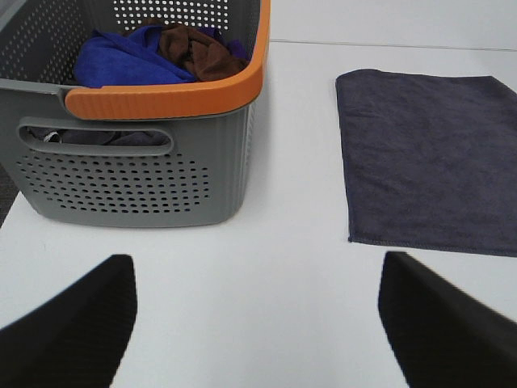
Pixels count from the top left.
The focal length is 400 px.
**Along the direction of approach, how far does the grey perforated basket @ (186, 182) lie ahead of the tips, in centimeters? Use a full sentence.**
The fingertips would come level with the grey perforated basket @ (186, 182) after a forward move of 24.3 cm.

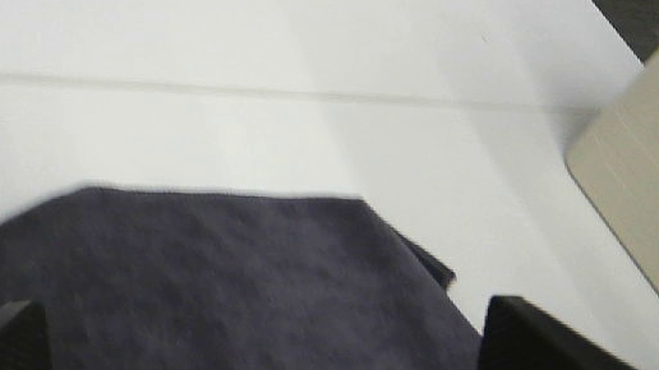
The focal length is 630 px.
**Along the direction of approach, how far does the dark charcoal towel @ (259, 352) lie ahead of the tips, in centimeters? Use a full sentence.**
The fingertips would come level with the dark charcoal towel @ (259, 352) after a forward move of 20.6 cm.

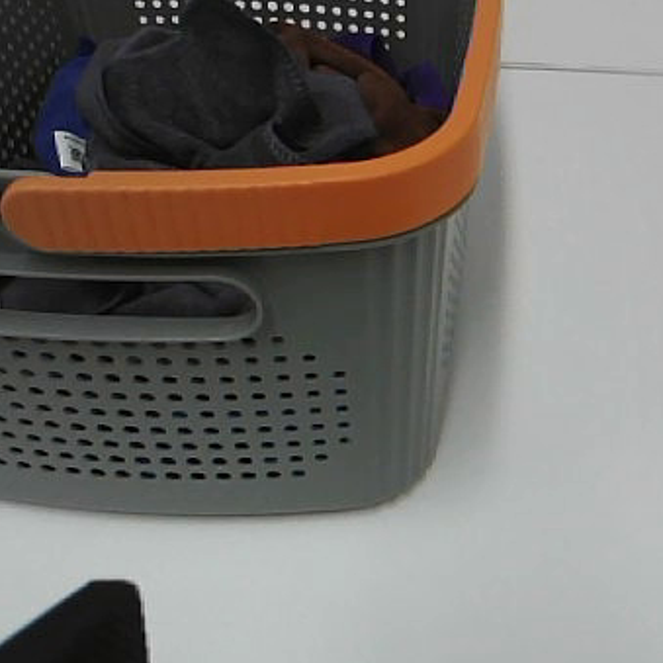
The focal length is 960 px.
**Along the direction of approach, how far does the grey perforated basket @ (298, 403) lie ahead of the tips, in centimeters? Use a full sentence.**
The fingertips would come level with the grey perforated basket @ (298, 403) after a forward move of 24.2 cm.

